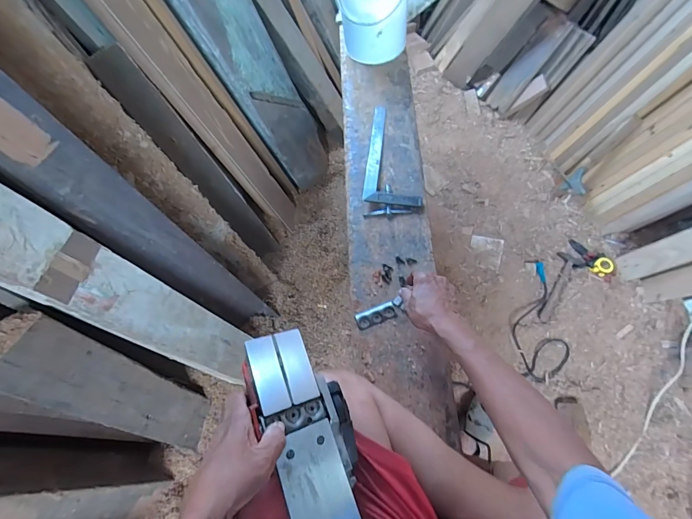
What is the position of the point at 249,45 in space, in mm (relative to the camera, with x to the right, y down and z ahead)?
(-283, -627, 1014)

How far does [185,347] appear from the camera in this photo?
78.1 cm

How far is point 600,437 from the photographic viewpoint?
106.5 cm

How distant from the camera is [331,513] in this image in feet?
1.265

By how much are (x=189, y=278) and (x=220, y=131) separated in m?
0.459

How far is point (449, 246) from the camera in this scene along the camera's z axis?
54.07 inches

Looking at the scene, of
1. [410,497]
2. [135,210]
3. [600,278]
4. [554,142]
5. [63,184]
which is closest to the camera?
[410,497]

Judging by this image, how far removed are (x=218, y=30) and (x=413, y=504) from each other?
3.738ft

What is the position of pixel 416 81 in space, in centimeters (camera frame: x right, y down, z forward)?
(32.9, -83.3, 162.5)

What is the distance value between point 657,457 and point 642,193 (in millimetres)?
829

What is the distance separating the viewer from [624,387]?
112.6 centimetres

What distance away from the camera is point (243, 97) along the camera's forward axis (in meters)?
1.056

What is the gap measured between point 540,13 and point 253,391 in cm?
182.3

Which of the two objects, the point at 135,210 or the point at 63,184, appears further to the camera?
the point at 135,210

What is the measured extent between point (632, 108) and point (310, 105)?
3.654ft

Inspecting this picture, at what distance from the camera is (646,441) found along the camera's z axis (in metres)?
1.055

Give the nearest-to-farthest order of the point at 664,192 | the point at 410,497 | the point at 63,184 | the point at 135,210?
the point at 410,497 < the point at 63,184 < the point at 135,210 < the point at 664,192

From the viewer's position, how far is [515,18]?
1.348 metres

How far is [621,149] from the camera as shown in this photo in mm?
1215

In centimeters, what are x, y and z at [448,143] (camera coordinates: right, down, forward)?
(45.1, -51.4, 153.2)

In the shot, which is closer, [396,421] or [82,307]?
[396,421]

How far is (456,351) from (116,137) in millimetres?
771

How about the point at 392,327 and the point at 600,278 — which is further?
the point at 600,278
